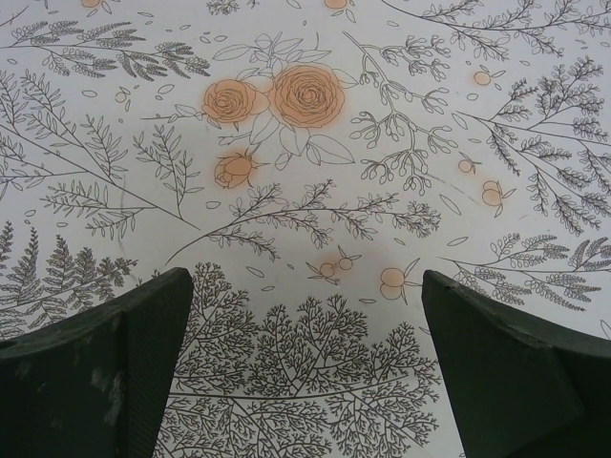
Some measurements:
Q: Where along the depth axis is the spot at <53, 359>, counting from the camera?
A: 0.065 meters
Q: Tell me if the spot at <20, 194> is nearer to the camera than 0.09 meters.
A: no
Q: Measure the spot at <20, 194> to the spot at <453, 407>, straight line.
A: 0.211 meters
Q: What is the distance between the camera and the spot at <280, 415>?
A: 0.158 meters
